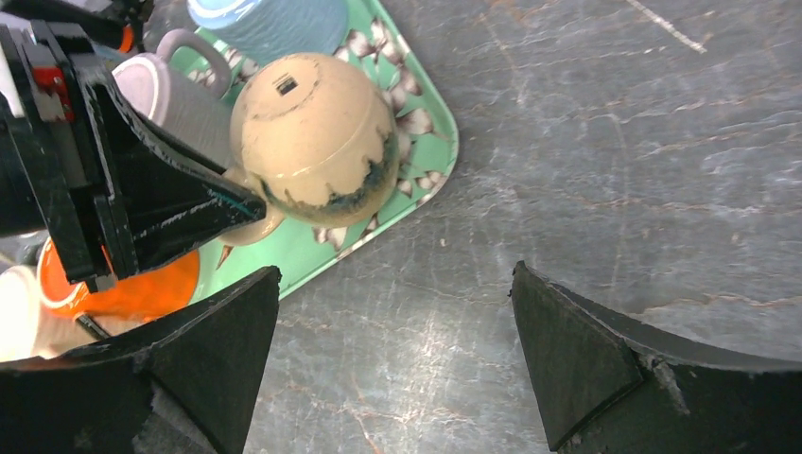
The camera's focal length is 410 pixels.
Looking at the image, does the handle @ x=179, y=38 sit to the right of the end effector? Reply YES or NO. NO
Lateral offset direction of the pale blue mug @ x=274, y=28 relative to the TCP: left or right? left
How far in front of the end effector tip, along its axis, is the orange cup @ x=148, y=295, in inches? 3.3 inches
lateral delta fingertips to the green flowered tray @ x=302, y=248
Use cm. 7.4 centimetres left
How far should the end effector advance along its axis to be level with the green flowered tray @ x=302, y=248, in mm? 108 millimetres
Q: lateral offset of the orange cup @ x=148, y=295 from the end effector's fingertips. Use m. 0.201 metres left
